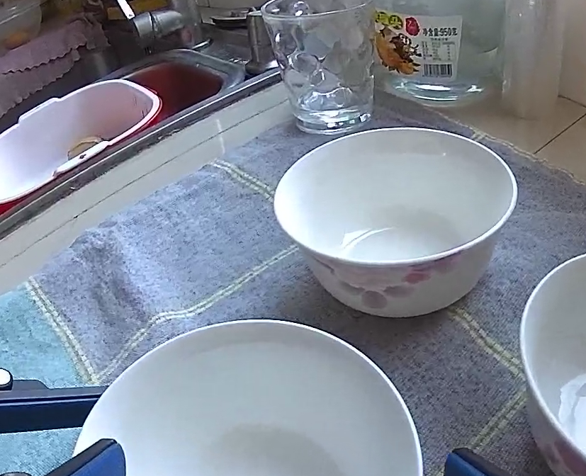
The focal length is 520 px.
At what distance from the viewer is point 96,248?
31.1 cm

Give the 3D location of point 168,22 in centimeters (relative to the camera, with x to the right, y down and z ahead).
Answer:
(-14.9, -26.9, 59.6)

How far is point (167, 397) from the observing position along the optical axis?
15.5 cm

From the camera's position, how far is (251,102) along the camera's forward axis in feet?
1.50

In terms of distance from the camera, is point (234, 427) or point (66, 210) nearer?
point (234, 427)

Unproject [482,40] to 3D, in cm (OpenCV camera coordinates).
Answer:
(14.6, -15.8, 37.3)

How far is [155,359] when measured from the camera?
156 millimetres

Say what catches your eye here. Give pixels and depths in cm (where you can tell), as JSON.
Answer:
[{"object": "grey checked towel", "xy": [176, 267], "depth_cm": 29.7}, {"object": "tabletop", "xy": [190, 139], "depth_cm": 42.1}, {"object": "lidded jar", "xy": [435, 26], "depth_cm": 36.3}, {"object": "drinking glass", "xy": [325, 61]}]

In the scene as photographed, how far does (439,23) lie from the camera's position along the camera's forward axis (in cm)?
36.1

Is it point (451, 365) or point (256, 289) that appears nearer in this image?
point (451, 365)

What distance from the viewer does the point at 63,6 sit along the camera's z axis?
3.295ft

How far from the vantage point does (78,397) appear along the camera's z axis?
15.9cm

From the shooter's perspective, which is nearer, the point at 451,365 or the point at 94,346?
the point at 451,365

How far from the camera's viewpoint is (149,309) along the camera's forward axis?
26.1 centimetres

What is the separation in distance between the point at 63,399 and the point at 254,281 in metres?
0.14

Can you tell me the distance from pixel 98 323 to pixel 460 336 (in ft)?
0.62

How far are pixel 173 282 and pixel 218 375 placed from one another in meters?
0.14

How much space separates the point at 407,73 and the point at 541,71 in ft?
0.35
